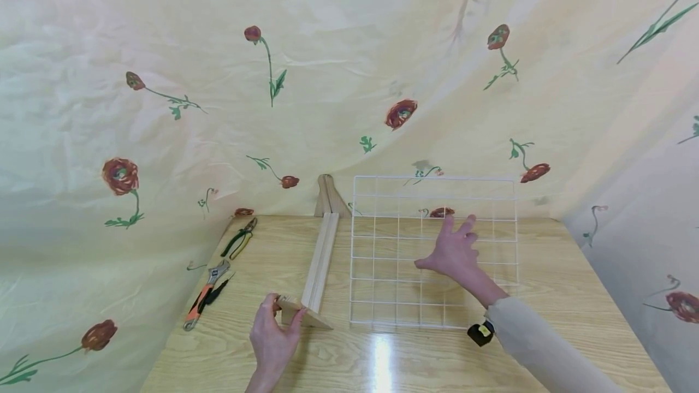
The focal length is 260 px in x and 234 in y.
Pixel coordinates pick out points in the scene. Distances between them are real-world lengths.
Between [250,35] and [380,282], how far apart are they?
2.041 ft

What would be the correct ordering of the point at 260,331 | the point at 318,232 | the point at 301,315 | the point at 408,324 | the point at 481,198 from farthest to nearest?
the point at 318,232
the point at 481,198
the point at 408,324
the point at 301,315
the point at 260,331

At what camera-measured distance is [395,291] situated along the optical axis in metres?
0.64

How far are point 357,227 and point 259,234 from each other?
1.025 ft

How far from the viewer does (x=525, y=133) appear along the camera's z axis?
1.731 feet

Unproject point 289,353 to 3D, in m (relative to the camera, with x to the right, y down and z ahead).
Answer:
(-0.086, 0.295, 0.439)

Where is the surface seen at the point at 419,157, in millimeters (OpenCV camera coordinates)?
(182, -99, 598)

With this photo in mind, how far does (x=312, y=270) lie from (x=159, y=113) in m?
0.51

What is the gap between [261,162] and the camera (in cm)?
67.7

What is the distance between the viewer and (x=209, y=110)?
541 millimetres

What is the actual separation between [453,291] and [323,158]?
469 millimetres

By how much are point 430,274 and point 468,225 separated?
0.626 feet

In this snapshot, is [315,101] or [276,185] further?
[276,185]

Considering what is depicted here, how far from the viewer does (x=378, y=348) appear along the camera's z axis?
0.55 m

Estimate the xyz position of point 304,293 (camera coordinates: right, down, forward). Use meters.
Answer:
(-0.089, 0.264, 0.634)

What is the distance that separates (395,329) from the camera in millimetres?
572

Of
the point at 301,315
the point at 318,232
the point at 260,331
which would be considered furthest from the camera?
the point at 318,232

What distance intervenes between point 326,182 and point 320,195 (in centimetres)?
6.4

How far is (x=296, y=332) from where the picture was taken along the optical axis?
45.4cm

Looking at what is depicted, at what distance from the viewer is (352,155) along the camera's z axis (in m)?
0.63

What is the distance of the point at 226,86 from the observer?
49.8 cm

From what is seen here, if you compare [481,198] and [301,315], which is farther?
[481,198]

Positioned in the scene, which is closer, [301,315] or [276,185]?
[301,315]
